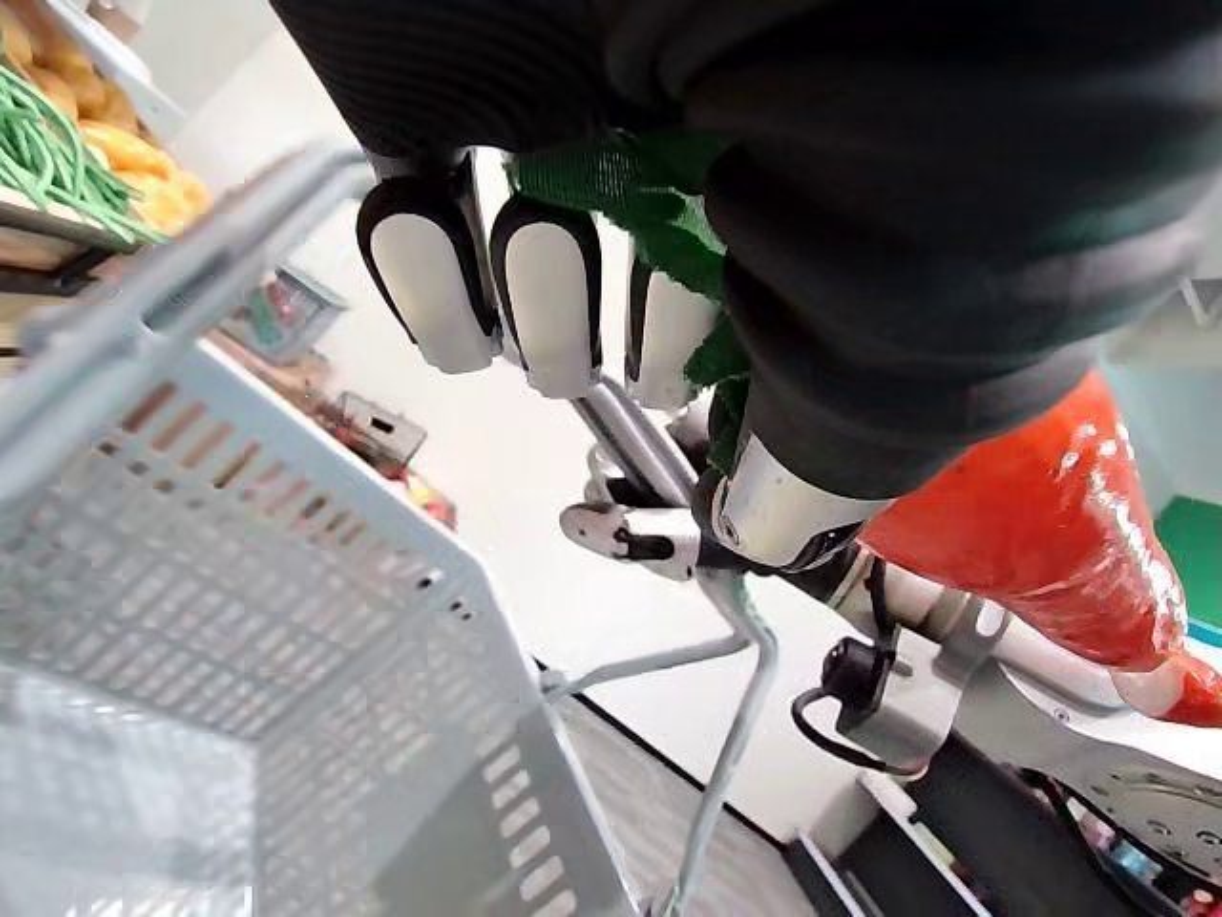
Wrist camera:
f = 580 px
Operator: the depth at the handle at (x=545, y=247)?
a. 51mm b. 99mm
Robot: b. 99mm
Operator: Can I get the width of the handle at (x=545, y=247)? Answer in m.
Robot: 0.018m
